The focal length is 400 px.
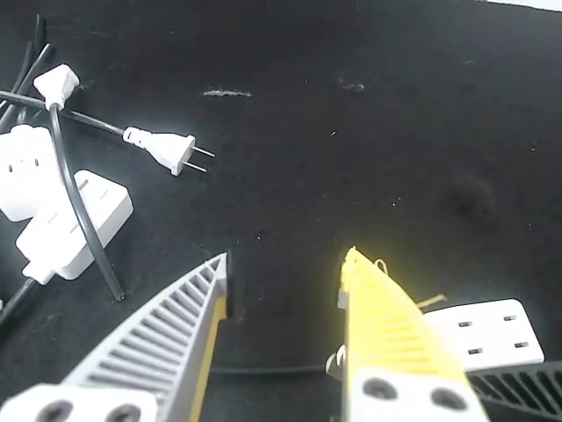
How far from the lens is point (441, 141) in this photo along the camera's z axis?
27.8 centimetres

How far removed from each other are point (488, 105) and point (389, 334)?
0.284m

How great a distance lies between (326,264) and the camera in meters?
0.208

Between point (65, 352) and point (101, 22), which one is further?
point (101, 22)

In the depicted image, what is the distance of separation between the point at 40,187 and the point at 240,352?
12.0 cm

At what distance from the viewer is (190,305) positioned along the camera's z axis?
0.098 metres

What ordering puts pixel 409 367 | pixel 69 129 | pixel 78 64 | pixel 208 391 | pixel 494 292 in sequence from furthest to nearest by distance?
pixel 78 64, pixel 69 129, pixel 494 292, pixel 208 391, pixel 409 367

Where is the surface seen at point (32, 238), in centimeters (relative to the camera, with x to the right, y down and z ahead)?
(-10.2, 1.4, 17.2)

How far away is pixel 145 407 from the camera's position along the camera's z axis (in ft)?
0.223

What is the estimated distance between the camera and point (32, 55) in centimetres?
26.9

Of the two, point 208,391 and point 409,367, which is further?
point 208,391

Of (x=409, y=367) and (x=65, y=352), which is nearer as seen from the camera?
(x=409, y=367)

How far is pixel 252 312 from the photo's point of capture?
0.189 m

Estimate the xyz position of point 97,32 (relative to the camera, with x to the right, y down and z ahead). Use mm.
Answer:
(-129, -129, 299)

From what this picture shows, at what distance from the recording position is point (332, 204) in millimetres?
232

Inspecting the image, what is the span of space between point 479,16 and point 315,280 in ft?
1.121

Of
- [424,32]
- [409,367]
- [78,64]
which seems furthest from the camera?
[424,32]

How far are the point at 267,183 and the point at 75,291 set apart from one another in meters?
0.114

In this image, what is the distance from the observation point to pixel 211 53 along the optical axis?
302 mm

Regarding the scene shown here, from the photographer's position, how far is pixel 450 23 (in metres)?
0.376

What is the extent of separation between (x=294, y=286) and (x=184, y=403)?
122 mm

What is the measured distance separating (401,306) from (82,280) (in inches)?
5.84

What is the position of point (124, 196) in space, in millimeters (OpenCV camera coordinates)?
(-71, -4, 193)
